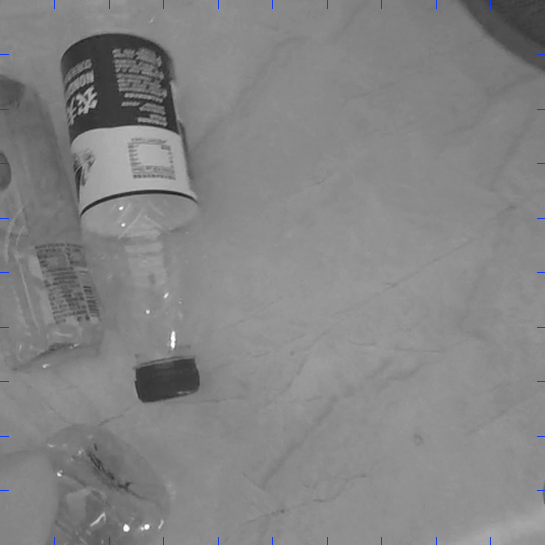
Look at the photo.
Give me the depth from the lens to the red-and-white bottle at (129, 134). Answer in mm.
245 millimeters.

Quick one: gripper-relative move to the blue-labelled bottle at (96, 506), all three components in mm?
89 millimeters left, then 109 millimeters down, then 85 millimeters forward.

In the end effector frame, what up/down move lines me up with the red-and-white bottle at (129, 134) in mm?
36 millimeters up.

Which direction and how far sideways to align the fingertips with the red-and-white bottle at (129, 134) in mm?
84 millimeters left.

